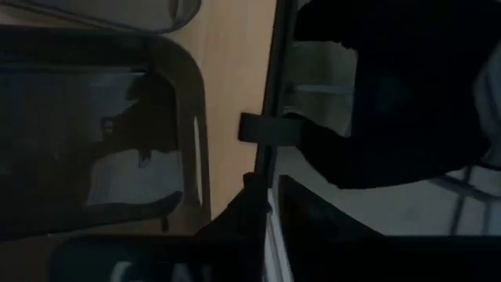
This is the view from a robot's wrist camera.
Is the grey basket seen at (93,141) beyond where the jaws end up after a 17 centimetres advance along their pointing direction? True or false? false
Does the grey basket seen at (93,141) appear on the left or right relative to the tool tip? left
